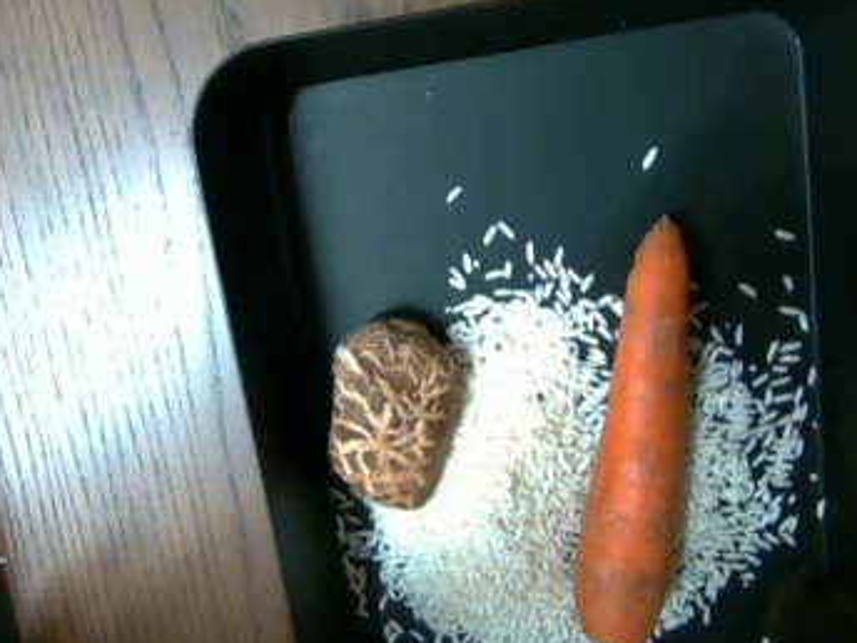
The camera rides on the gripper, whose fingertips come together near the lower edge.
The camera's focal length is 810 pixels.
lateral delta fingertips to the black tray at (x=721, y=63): Right by 0.098 metres.
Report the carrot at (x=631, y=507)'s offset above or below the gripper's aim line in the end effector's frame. Down by 0.089 metres.
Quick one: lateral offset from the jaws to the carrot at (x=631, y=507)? Right by 0.075 metres.
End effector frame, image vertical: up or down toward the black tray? Up.
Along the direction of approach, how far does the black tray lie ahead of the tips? 0.178 metres.
